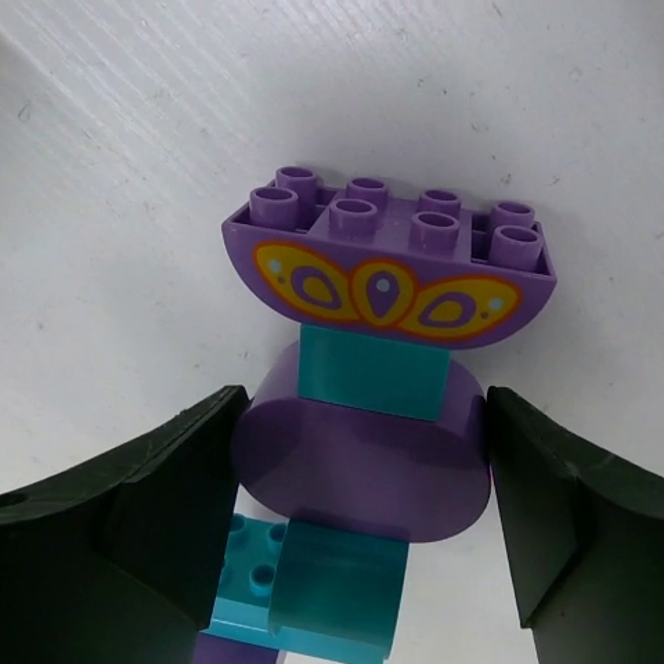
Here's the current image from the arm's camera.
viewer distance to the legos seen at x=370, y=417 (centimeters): 12
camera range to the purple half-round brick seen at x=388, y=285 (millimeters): 100
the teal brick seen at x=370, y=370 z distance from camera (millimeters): 114
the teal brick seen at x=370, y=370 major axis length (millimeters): 31
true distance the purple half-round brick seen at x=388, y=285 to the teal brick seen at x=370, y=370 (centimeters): 2
